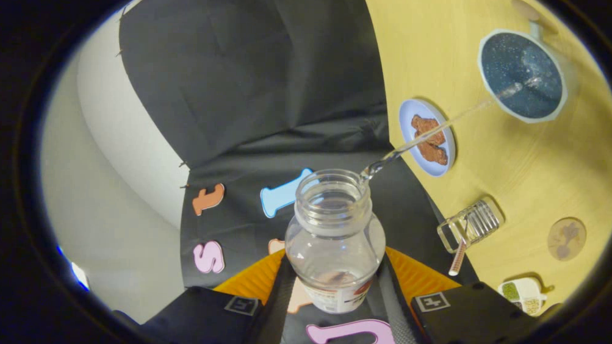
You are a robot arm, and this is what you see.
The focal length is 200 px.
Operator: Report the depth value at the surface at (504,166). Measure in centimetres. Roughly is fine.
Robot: Roughly 18cm.
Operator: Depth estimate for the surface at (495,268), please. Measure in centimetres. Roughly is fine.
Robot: Depth: 22cm.
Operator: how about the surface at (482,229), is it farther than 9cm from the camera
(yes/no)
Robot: Yes
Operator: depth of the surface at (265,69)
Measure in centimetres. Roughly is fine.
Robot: About 76cm from the camera.
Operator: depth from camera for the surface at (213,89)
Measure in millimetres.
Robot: The camera is 831mm from the surface at (213,89).
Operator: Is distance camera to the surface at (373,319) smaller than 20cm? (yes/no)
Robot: No
